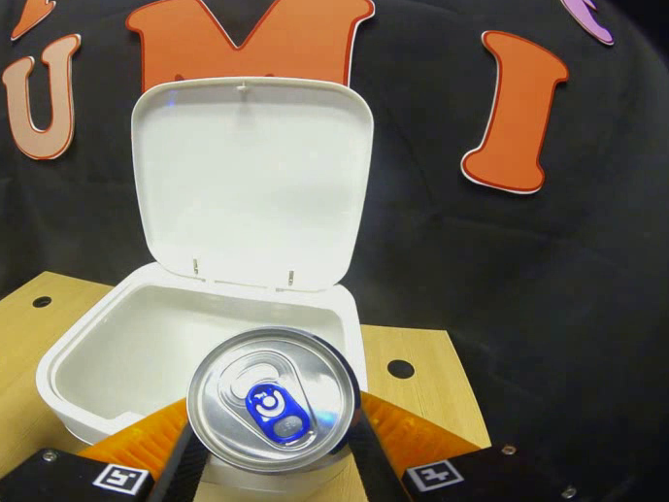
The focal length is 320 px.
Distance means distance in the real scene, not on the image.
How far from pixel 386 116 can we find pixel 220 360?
38.1cm

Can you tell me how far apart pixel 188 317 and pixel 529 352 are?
0.61 meters

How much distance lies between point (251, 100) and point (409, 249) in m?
0.37

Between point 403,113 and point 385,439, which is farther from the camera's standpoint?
point 403,113

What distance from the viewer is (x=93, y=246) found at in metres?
0.51

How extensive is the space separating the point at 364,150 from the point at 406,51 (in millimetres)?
257

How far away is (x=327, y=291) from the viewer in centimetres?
26.4

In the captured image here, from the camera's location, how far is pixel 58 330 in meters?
0.40

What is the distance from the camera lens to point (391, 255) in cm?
49.9

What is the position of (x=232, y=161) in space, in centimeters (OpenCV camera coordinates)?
(-7.2, -7.6, 21.0)

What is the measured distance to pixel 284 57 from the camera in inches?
12.51

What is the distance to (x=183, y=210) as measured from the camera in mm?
232

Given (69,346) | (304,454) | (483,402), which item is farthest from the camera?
(483,402)

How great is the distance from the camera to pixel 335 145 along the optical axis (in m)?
0.20

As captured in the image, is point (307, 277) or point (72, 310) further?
point (72, 310)

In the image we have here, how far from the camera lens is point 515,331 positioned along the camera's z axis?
52.1cm

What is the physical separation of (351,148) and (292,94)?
0.06m

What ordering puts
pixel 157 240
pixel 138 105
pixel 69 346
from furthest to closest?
1. pixel 157 240
2. pixel 138 105
3. pixel 69 346

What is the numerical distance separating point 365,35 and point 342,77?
0.08 meters

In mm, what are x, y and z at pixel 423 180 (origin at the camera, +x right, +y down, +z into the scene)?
(130, -113, 421)

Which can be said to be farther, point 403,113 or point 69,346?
point 403,113

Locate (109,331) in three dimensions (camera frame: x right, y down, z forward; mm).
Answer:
(-164, 68, 178)

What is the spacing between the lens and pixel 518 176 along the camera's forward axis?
0.39 m
